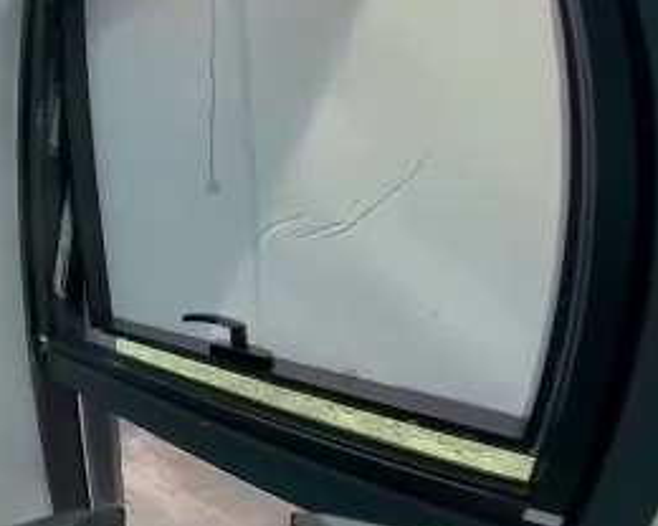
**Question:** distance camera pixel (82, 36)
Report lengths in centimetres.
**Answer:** 59.5

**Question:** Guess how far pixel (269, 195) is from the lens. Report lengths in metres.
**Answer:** 0.502

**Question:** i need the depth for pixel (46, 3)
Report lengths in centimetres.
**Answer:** 52.8

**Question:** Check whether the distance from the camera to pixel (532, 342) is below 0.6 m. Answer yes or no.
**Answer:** yes

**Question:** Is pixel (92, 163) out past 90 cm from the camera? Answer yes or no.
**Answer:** no

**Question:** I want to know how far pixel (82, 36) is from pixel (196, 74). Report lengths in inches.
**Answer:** 12.6

